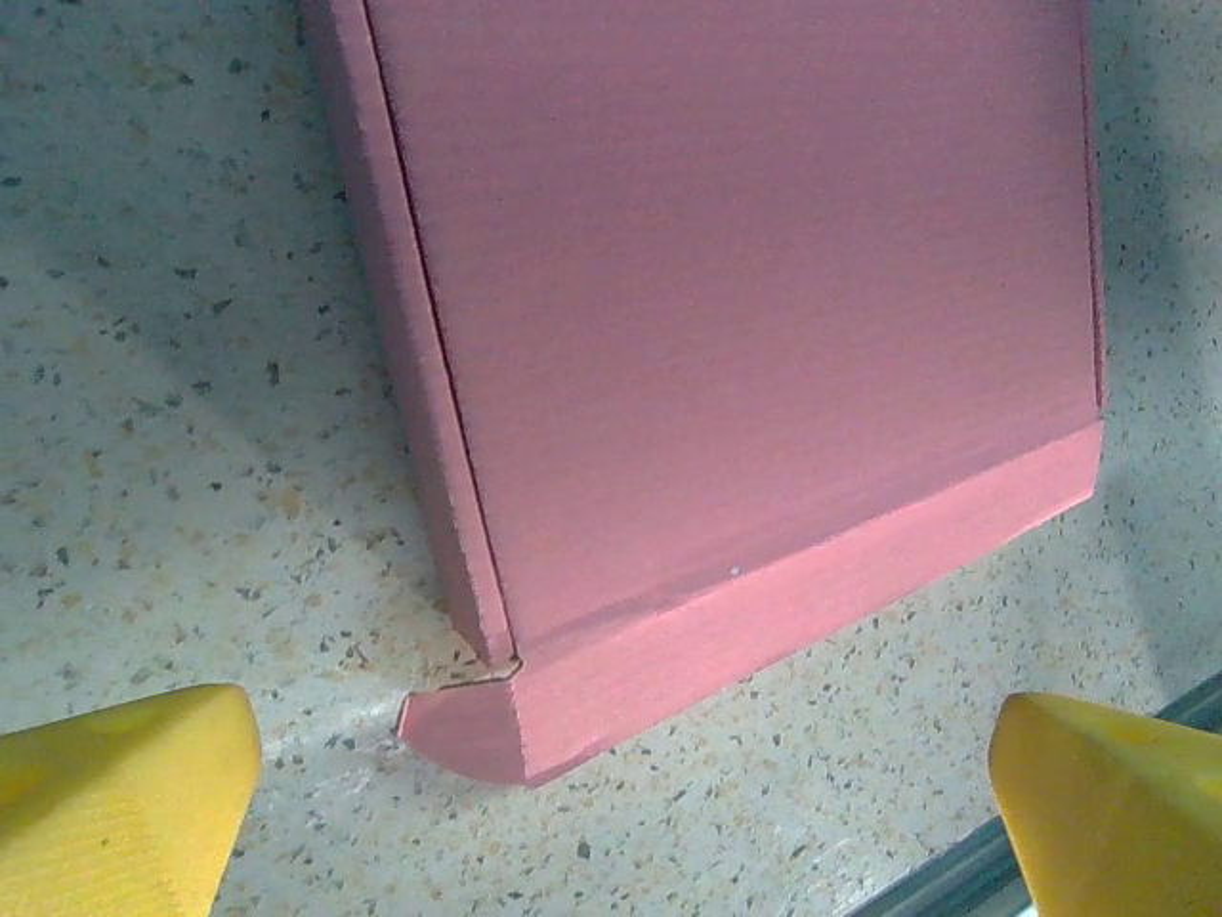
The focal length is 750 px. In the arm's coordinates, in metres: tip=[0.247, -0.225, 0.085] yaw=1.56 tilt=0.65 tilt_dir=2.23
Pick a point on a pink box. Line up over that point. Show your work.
Pink box: at (736, 277)
Spot straight below the gripper: (489, 630)
Gap right in the picture ≈ 0.051 m
Gap up in the picture ≈ 0.066 m
Picture right, in the arm's axes = (cos(yaw), sin(yaw)) = (cos(1.56), sin(1.56)) = (0.011, 1.000)
Picture up, in the arm's axes = (-sin(yaw), cos(yaw)) = (-1.000, 0.011)
Move = gap right × picture right + gap up × picture up = 0.051 × (0.011, 1.000) + 0.066 × (-1.000, 0.011) = (-0.065, 0.052) m
Goal = tip + move = (0.247, -0.225) + (-0.065, 0.052) = (0.182, -0.173) m
Length of the move = √((-0.065)² + 0.052²) = 0.083 m
Lined up to begin with (within 0.02 m)? 0.083 ≥ 0.02, so no
